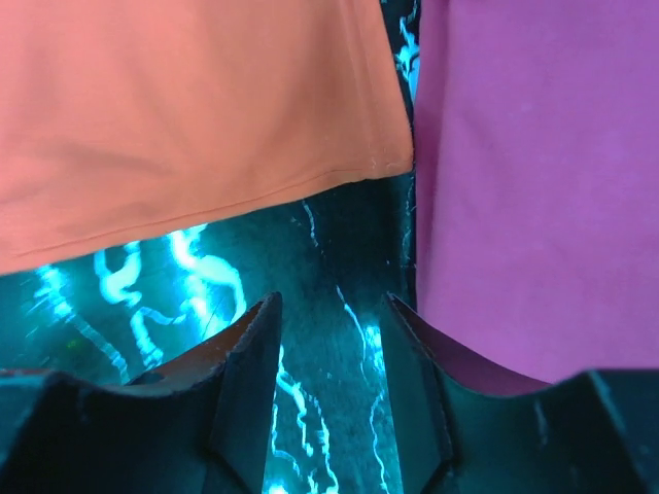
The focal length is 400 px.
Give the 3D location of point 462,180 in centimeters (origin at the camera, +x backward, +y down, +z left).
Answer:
(-14.5, -2.6, -4.7)

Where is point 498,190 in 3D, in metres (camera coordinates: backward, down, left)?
(-0.144, -0.022, -0.059)

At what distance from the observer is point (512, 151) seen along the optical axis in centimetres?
13.6

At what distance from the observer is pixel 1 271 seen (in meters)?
0.185

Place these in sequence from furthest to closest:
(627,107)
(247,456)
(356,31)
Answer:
(356,31) > (627,107) > (247,456)

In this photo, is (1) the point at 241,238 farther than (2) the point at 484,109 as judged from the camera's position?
Yes

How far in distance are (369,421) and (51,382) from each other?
0.196 meters

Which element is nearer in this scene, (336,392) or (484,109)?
(484,109)

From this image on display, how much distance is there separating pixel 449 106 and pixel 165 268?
144 millimetres

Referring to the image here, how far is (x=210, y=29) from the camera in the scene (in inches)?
6.59

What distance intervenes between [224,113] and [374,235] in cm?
8.6

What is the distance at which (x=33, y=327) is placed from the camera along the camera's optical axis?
0.645 feet

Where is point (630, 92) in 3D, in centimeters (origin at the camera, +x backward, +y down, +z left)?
(-12.3, -4.9, -9.1)

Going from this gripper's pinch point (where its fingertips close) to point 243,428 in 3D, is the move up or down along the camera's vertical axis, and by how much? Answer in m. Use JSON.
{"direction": "down", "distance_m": 0.020}

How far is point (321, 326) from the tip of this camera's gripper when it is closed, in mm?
53

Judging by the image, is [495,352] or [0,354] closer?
[495,352]

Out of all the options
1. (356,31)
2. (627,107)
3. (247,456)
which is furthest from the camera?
(356,31)

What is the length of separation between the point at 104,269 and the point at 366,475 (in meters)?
0.172

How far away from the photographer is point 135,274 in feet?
0.630

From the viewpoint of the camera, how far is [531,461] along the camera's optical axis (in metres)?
0.045

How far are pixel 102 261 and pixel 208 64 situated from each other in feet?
0.341

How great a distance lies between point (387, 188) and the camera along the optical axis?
186 mm

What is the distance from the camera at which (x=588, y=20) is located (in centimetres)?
11.6

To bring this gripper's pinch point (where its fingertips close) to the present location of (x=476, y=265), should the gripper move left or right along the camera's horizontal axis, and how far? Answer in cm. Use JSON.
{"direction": "right", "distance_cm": 5.8}

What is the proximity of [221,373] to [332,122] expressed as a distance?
126 millimetres

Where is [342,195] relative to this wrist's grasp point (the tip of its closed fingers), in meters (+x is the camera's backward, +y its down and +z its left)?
(-0.037, -0.045, -0.006)

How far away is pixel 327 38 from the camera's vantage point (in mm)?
168
